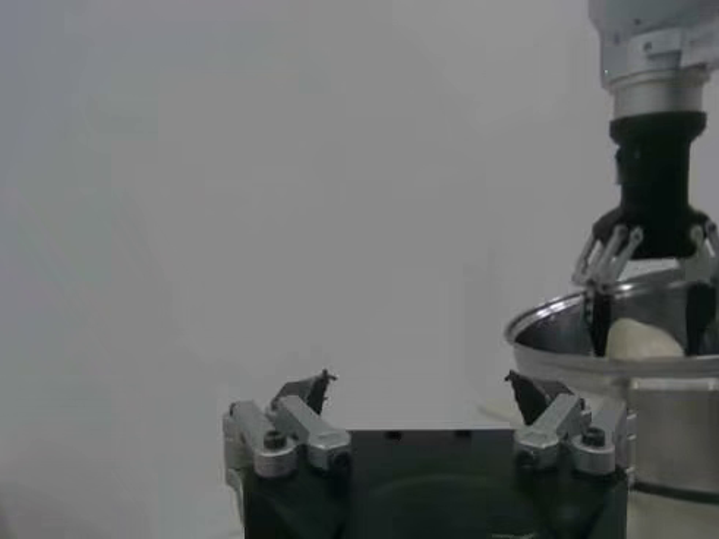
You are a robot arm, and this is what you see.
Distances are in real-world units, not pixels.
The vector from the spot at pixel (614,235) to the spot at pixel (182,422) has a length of 54.1 centimetres.
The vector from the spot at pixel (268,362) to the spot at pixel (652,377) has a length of 48.4 centimetres.
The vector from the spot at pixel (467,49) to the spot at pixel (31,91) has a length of 53.7 centimetres.
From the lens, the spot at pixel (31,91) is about 59.1 centimetres away.
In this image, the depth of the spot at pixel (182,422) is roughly 62.2 centimetres.
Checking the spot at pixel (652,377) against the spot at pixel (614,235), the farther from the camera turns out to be the spot at pixel (614,235).
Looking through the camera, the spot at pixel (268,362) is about 62.7 centimetres away.
